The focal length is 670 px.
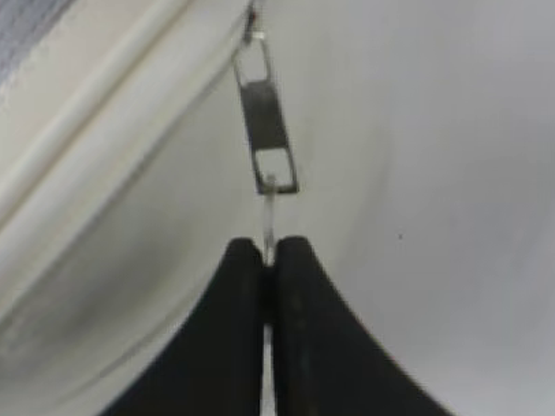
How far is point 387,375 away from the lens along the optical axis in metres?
0.079

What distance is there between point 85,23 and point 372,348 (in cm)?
5.9

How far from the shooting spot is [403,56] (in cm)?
18.2

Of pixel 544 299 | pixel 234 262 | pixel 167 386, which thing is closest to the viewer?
pixel 167 386

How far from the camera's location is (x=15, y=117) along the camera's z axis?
0.093 m

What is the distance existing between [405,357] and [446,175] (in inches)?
1.82

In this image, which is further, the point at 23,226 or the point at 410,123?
the point at 410,123

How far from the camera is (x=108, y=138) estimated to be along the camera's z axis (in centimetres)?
9.4

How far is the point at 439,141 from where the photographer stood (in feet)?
0.570

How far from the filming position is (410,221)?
6.76 inches

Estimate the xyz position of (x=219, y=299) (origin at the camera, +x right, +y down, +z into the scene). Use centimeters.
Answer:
(-0.8, 1.3, 9.7)

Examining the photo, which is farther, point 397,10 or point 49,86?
point 397,10

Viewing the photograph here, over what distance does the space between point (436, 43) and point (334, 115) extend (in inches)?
1.33

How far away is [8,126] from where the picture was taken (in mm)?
93

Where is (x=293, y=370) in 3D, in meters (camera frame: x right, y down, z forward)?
(0.002, 0.019, 0.081)

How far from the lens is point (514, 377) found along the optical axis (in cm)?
15.6

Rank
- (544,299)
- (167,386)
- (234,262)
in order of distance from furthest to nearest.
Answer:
(544,299) → (234,262) → (167,386)

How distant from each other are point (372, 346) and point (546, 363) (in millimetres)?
86

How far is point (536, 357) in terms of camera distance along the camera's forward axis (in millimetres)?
155

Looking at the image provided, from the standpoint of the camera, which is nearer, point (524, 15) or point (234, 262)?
point (234, 262)

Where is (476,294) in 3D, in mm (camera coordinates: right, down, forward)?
(47, 21, 162)

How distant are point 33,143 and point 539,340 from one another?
0.119 m
